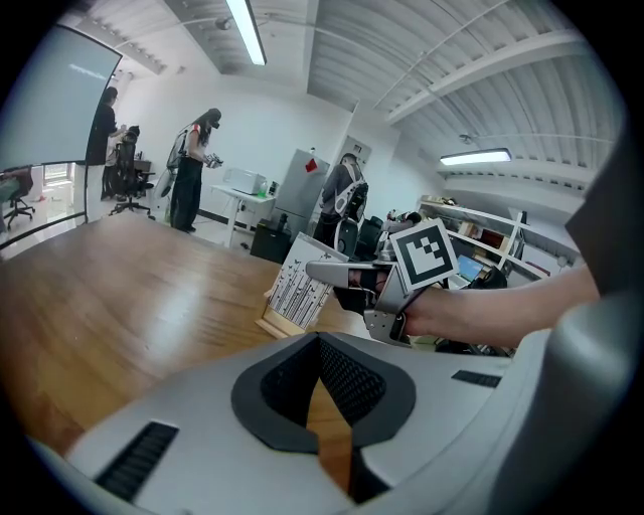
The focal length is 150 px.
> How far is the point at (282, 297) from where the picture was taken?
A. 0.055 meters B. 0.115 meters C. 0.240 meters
C. 0.240 meters
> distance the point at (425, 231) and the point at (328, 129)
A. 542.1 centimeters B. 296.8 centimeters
B. 296.8 centimeters
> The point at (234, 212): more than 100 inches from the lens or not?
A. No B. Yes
A. No
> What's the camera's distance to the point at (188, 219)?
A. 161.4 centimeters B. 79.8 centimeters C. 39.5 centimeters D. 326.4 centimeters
A. 161.4 centimeters
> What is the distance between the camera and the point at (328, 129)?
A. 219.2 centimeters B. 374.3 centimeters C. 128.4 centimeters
A. 219.2 centimeters
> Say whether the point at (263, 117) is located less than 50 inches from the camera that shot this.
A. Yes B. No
B. No
